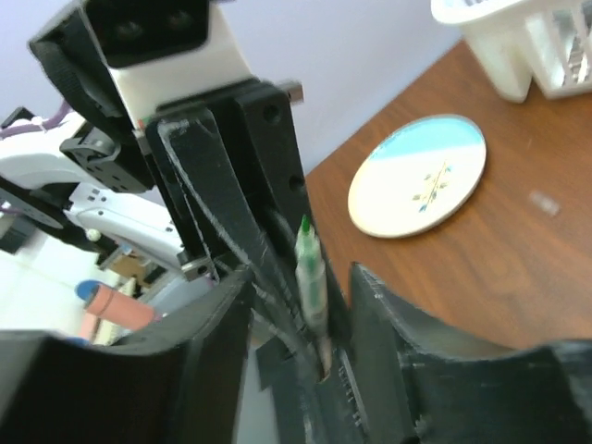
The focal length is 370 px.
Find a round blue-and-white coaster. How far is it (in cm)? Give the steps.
Location: (418, 177)
Edges: (356, 226), (479, 128)
Size in pixels = sqrt((479 - 356)^2 + (226 - 128)^2) = 157 px
Physical size: about 20.8 cm
Depth = focal length * physical size / size in pixels = 370 * 20.8 / 157 = 49.0 cm
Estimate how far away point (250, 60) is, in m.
0.609
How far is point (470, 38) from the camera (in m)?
0.407
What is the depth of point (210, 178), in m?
0.148
